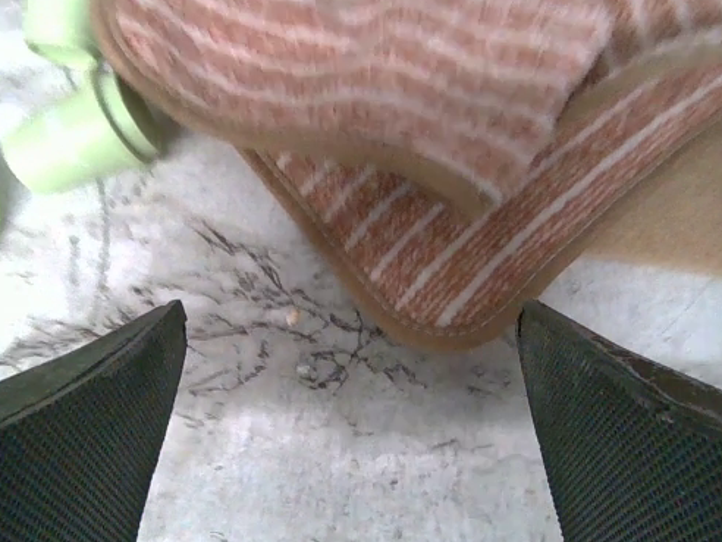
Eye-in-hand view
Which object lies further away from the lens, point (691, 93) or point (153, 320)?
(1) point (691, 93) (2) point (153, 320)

(1) point (691, 93)

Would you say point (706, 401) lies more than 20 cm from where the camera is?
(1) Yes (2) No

(2) No

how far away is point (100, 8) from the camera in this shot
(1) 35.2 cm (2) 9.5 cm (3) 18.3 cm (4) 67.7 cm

(3) 18.3 cm

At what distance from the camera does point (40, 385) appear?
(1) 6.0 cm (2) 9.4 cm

(2) 9.4 cm

